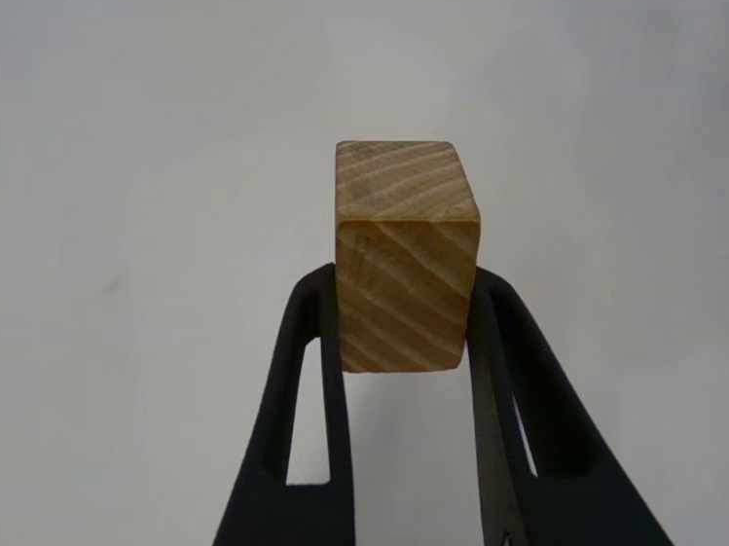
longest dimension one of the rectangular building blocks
close to 0.047 m
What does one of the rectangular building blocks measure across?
It's about 0.026 m across.
